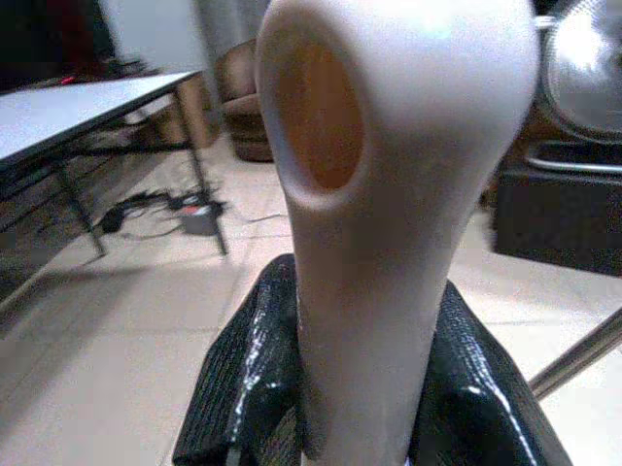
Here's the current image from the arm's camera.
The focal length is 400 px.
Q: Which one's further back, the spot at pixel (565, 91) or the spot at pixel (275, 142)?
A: The spot at pixel (565, 91), I'd say.
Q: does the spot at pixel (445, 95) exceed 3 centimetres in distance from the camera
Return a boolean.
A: true
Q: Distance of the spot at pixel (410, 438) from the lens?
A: Depth: 6.8 centimetres.
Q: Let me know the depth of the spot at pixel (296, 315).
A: Depth: 6.4 centimetres.
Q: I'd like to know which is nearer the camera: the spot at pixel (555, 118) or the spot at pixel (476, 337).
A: That would be the spot at pixel (476, 337).
